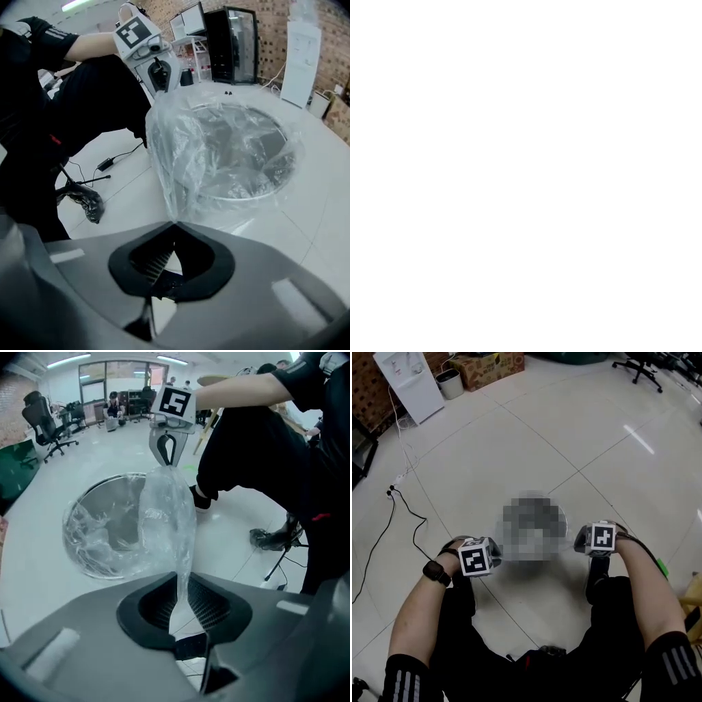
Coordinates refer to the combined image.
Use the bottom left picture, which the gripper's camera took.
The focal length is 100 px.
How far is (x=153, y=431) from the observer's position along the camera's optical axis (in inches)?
7.37

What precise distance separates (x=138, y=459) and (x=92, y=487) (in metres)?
0.826

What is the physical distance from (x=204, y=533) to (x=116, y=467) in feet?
2.916

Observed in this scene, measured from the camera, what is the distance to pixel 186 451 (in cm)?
105.1

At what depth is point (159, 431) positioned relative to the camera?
186mm

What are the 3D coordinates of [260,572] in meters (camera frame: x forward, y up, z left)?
(0.436, -0.253, -0.460)

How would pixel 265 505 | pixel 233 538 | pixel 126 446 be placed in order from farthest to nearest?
pixel 126 446 → pixel 265 505 → pixel 233 538

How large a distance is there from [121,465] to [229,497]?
93.0 cm

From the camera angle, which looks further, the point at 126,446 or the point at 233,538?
the point at 126,446

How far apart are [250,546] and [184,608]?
0.482 m

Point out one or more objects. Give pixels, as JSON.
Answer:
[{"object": "steel wastebasket", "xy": [108, 523]}, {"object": "trash bag", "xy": [169, 517]}]

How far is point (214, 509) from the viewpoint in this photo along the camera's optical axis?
0.623 meters

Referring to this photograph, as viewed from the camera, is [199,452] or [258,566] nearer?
[258,566]

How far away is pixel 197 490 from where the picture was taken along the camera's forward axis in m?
0.502

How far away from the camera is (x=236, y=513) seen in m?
0.627

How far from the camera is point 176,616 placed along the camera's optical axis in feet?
1.087

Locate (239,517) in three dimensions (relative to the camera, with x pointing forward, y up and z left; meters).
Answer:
(0.616, 0.065, -0.426)

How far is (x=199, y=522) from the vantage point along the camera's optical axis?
1.838ft
